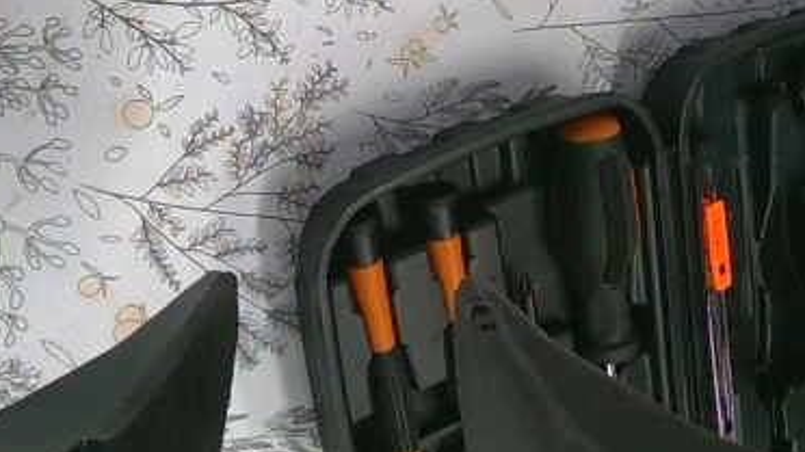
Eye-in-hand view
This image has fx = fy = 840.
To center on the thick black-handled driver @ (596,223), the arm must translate right.
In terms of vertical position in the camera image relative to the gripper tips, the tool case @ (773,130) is further up.
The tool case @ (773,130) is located 268 millimetres from the end effector's fingertips.
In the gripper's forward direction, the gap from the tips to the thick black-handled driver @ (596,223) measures 97 millimetres.
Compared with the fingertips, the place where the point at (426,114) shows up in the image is higher.
